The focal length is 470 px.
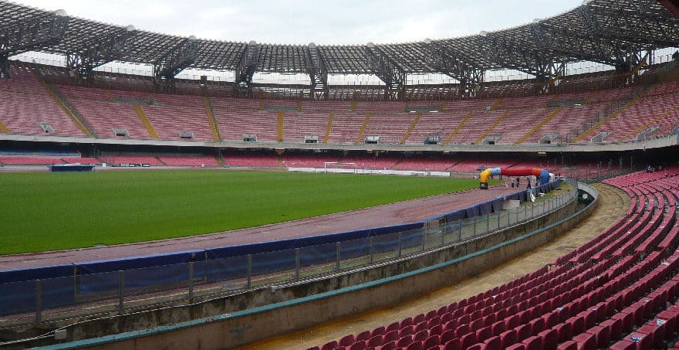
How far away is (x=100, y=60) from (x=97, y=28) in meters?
11.4

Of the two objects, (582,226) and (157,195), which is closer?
(582,226)

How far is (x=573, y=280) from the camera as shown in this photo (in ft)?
35.9

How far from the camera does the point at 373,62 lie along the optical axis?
73.9 meters

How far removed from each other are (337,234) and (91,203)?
1698cm

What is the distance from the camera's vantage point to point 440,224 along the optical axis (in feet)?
53.8

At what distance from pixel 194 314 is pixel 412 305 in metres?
6.18

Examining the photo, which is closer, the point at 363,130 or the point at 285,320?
the point at 285,320

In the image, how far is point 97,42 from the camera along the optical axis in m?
63.1

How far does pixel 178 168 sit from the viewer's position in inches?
2363

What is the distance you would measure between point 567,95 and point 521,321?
6776cm

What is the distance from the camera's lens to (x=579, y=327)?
311 inches

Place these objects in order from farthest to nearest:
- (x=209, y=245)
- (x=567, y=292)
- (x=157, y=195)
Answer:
(x=157, y=195) > (x=209, y=245) > (x=567, y=292)

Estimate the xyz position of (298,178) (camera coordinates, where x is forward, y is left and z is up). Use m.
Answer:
(46.75, 4.15, -0.39)

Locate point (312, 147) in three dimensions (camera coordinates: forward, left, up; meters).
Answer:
(69.88, 4.00, 4.17)

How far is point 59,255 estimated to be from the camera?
14492 millimetres

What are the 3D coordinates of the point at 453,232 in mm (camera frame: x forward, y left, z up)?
(16031, -3923, -1968)

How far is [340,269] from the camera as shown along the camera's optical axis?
12578mm

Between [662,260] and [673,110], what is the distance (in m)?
41.0

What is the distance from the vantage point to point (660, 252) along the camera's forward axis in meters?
12.5

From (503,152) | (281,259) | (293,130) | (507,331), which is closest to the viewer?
(507,331)

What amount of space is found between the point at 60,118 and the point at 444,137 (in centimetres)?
5140

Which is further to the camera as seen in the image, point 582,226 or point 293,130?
point 293,130
